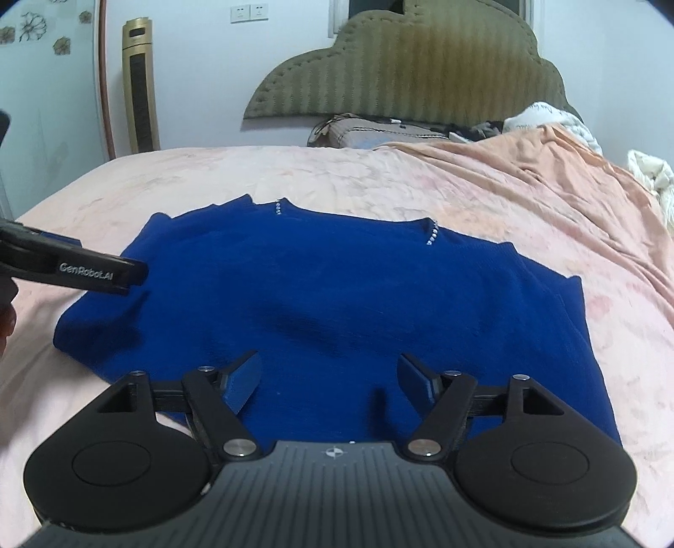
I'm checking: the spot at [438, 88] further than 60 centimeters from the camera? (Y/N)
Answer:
Y.
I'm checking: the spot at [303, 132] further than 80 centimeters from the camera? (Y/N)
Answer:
Y.
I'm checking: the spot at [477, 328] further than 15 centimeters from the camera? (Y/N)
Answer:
Y.
